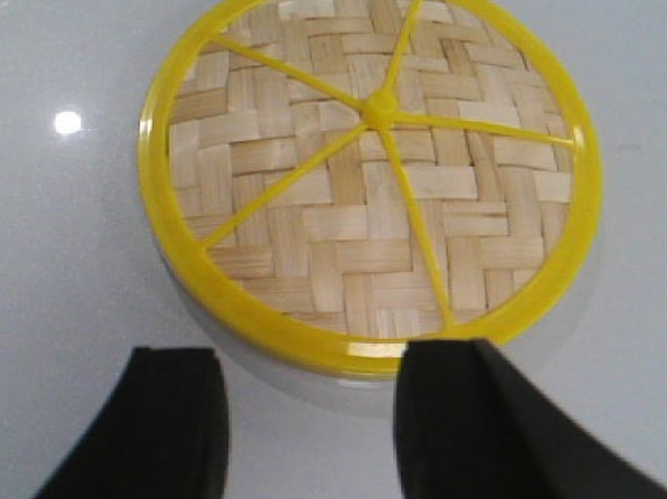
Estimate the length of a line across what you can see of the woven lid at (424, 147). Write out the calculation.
Physical size ≈ 21.9 cm
Edge pixels: (155, 229), (579, 101)
Size in the image = √((579 − 155)² + (229 − 101)²) = 443 px
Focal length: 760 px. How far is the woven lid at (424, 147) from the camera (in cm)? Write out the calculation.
Depth = focal length × physical size / size in the image = 760 × 21.9 / 443 = 37.6 cm
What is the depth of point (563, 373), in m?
0.346
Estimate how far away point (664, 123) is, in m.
0.409
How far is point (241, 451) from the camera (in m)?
0.322
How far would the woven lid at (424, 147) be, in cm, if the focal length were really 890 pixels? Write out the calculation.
Depth = focal length × physical size / size in the image = 890 × 21.9 / 443 = 44.0 cm
